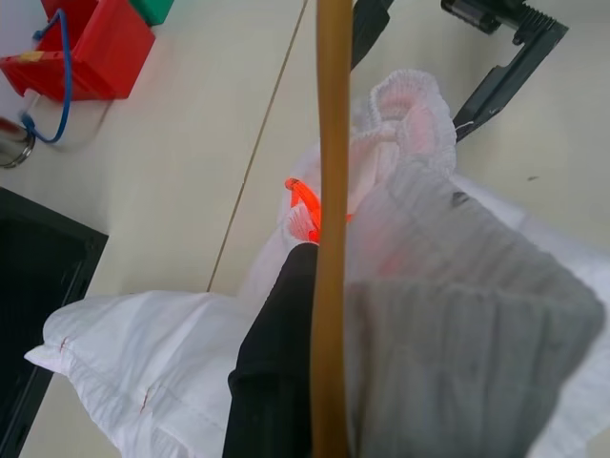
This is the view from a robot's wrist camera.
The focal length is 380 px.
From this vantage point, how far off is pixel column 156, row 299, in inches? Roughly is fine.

11 in

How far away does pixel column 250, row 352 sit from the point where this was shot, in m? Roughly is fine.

0.07 m

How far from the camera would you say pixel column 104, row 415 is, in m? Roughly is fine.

0.24 m

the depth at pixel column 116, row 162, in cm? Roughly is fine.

42 cm

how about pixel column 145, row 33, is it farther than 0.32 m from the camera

yes

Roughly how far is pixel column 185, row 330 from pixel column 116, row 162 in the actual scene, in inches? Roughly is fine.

10 in

